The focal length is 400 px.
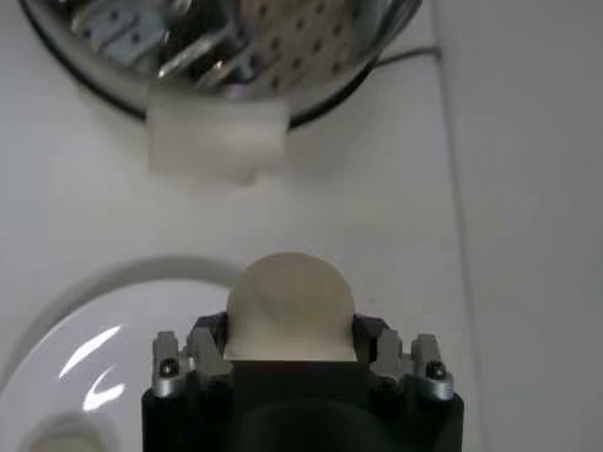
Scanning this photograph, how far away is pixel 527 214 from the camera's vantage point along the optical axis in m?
0.415

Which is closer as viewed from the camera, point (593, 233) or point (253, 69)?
point (253, 69)

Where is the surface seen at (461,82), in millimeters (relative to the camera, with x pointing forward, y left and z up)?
(505, -193, 174)

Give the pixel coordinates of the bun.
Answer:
(287, 305)

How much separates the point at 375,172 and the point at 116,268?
0.309m

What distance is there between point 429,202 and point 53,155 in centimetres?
42.4

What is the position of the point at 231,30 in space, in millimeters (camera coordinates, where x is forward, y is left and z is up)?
(304, 54, 150)

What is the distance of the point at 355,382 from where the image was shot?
15.4cm

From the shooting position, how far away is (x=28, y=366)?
0.342 meters

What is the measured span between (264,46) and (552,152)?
280mm

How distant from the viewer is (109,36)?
282 mm

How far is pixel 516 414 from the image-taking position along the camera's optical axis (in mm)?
429

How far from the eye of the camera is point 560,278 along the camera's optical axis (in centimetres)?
38.0

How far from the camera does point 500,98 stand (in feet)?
1.465

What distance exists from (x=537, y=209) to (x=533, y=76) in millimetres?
129

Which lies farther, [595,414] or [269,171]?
[269,171]

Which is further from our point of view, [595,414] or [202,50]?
[595,414]

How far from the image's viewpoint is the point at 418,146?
50.6 centimetres
